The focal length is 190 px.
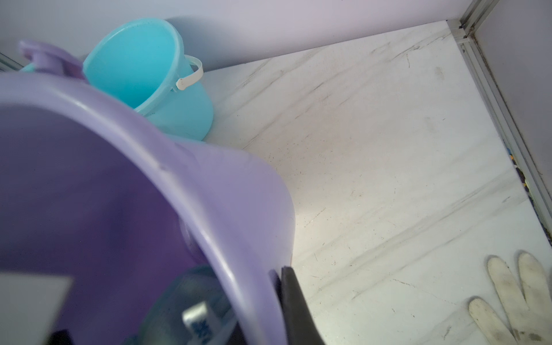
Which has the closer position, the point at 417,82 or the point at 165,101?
the point at 165,101

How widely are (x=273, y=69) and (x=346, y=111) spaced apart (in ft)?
0.714

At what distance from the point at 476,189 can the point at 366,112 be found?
23.0 centimetres

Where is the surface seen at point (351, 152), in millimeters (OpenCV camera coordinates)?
(164, -32, 403)

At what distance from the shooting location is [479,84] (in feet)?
1.317

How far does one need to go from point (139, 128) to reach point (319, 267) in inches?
14.43

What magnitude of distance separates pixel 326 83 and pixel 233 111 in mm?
238

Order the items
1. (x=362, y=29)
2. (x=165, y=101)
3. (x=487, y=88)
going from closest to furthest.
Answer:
(x=165, y=101)
(x=487, y=88)
(x=362, y=29)

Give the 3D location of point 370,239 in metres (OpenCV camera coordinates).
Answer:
(0.177, 0.120, 0.350)

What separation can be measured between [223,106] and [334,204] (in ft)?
1.160

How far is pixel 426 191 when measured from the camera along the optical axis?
0.355 meters

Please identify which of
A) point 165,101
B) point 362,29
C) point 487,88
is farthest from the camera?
point 362,29

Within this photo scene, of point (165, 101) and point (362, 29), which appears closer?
point (165, 101)

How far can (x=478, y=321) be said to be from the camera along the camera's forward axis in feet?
0.946

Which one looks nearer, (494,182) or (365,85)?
(494,182)

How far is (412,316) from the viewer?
1.007 ft

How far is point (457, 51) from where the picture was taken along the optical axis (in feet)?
1.381

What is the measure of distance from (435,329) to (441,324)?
12 mm

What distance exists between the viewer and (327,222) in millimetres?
373

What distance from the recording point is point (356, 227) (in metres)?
0.360

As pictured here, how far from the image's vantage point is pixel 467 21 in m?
0.449

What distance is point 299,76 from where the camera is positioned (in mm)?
485

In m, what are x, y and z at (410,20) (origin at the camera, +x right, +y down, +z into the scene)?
(0.335, -0.334, 0.467)
